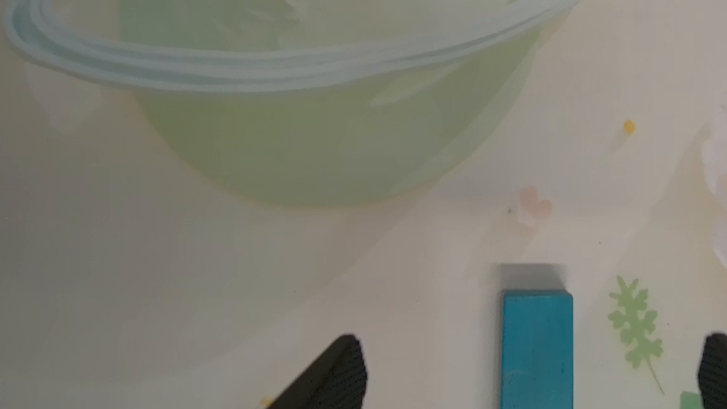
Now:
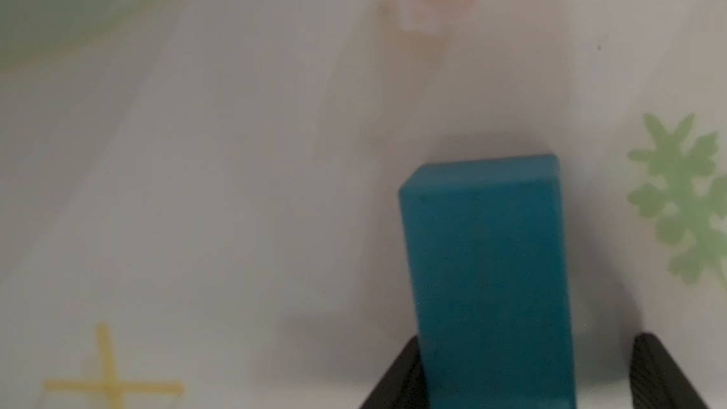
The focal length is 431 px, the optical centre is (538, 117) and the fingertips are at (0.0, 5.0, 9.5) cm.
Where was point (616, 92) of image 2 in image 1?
[604, 264]
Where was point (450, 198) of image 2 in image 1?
[525, 299]
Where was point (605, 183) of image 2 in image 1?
[596, 307]
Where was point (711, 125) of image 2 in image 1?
[645, 285]
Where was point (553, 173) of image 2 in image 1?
[571, 298]
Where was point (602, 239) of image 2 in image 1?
[591, 335]
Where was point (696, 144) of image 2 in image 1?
[639, 293]
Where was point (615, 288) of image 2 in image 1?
[596, 365]
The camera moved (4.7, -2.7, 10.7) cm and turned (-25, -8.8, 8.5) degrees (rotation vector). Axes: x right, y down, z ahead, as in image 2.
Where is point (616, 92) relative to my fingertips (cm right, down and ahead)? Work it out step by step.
Same point in image 1: (604, 264)
Lens distortion: small
Without the rotation = (604, 264) rotated by (25, 8.8, -8.5) degrees = (677, 56)
Shift in x = 677 - 616 = 61 px
Pixels from centre = 677 - 538 = 139 px
Depth = (focal length × move right - pixels from centre × move ahead) / shift = (431 × 4.7 - 139 × 10.7) / 61 = (2025.7 - 1487.3) / 61 = 538.4 / 61 = 8.8 cm
Right of the camera = (x - centre x) × depth / focal length = (616 - 538) × 8.8 / 431 = 1.6 cm
Down from the camera = (y - centre y) × depth / focal length = (92 - 117) × 8.8 / 431 = -0.5 cm
From the fingertips = (right, down, depth) - fingertips = (1.6, -0.5, 8.8) - (0.0, 5.0, 9.5) = (1.6, -5.5, -0.7) cm
Between the fingers? no
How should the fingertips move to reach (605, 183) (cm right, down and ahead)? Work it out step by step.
Same point in image 1: (596, 307)
Lens distortion: small, but non-square pixels can throw off triangulation
Estimated depth ≈ 9.0 cm
Right of the camera = (x - centre x) × depth / focal length = (605 - 538) × 9.0 / 431 = 1.4 cm
Down from the camera = (y - centre y) × depth / focal length = (183 - 117) × 9.0 / 431 = 1.4 cm
From the fingertips = (right, down, depth) - fingertips = (1.4, 1.4, 9.0) - (0.0, 5.0, 9.5) = (1.4, -3.6, -0.5) cm
Between the fingers? no
